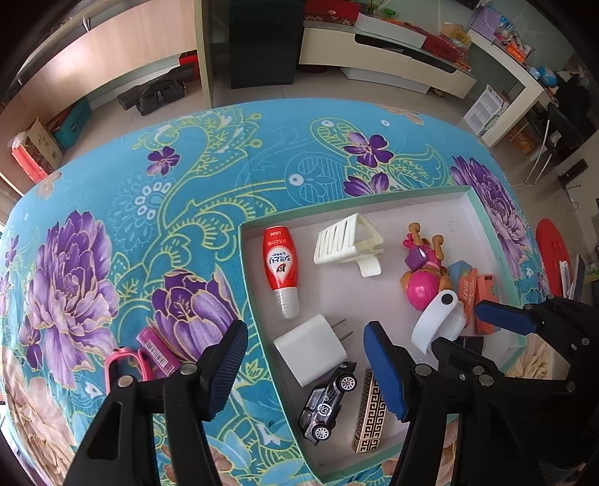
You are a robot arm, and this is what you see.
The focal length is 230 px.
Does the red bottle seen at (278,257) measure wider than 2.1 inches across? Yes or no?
no
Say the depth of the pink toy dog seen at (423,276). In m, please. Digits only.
0.178
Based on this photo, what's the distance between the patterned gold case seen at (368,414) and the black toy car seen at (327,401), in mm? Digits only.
45
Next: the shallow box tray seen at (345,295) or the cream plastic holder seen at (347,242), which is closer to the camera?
cream plastic holder
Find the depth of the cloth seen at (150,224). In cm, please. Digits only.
18.9
